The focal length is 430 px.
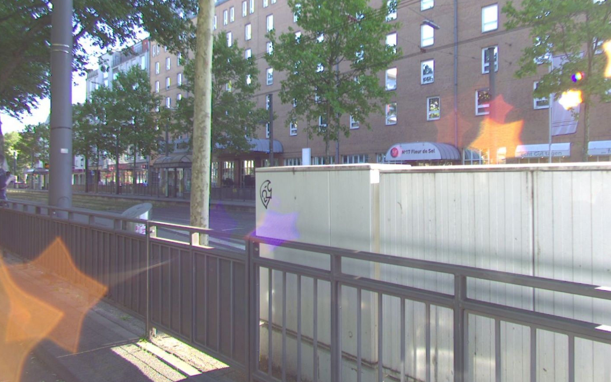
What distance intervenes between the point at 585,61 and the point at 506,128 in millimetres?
15998

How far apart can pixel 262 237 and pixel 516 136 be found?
69.9ft

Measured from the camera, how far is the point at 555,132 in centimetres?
2128

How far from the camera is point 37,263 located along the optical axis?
21.1 ft

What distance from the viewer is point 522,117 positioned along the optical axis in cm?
2682

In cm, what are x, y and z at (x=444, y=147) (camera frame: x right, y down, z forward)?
(957, -292, 2920)

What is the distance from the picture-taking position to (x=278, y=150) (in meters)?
43.9

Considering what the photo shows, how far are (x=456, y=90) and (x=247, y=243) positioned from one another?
24.6m

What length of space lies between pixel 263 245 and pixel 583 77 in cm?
1091

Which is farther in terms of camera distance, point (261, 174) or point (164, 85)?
point (164, 85)

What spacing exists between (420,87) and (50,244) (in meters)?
30.2

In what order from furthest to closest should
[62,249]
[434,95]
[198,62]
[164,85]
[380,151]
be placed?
[164,85]
[380,151]
[434,95]
[62,249]
[198,62]

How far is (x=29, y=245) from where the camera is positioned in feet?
21.7

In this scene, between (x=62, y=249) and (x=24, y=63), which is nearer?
(x=62, y=249)

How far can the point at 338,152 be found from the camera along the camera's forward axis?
38.5m

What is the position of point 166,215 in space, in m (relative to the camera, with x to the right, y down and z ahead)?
(-6.71, 1.14, 21.58)

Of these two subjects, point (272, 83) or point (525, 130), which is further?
point (272, 83)

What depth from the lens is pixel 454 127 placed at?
30320 millimetres

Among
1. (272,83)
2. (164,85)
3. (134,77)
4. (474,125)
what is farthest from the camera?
(164,85)

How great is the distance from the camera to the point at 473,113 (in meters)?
29.2

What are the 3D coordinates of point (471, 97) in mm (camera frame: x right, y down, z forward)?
(11514, -6346, 29323)

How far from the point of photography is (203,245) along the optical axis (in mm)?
9839

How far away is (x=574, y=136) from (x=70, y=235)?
27.2m
